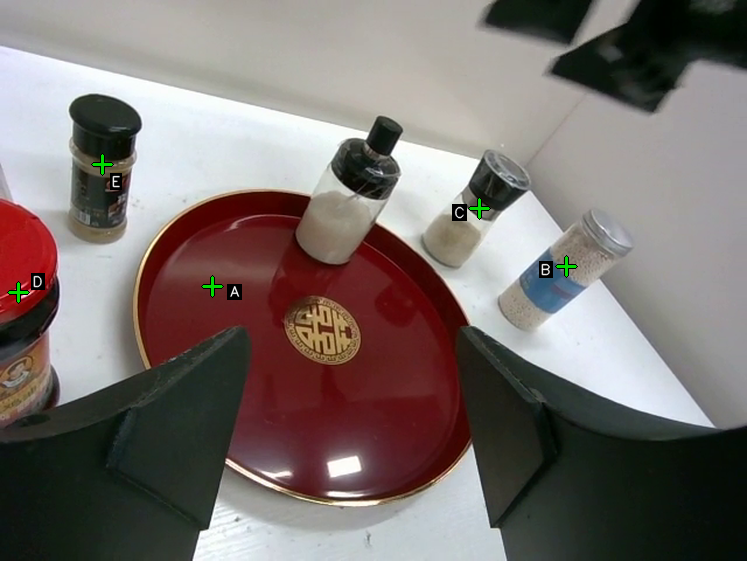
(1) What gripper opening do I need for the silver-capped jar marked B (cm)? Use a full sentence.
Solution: A grasp on the silver-capped jar marked B requires a jaw opening of about 5.7 cm.
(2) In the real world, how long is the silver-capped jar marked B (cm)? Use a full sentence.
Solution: The estimate for the length of the silver-capped jar marked B is 15.5 cm.
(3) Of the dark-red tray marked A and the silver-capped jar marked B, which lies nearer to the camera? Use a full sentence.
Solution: Comparing how far the dark-red tray marked A and the silver-capped jar marked B are from the camera, the nearer is the dark-red tray.
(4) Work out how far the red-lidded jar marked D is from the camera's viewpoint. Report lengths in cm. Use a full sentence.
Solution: The distance from the camera to the red-lidded jar marked D is 16.2 cm.
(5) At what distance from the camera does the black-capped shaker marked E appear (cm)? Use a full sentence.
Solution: The black-capped shaker marked E sits 30.2 cm from the camera.
